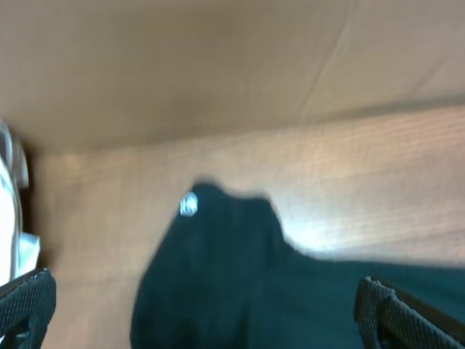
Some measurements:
**Which direction, left or right, aligns the end effector with the black fabric at pixel [235, 292]?
Options: right | left**
right

**From the hand camera, give the black fabric at pixel [235, 292]'s vertical offset from the gripper centerline.
Options: down 7.4 inches | up 7.4 inches**
down 7.4 inches

**How much approach distance remains between the fingertips and the black fabric at pixel [235, 292]?
Options: 13.1 inches | 6.9 inches**
6.9 inches

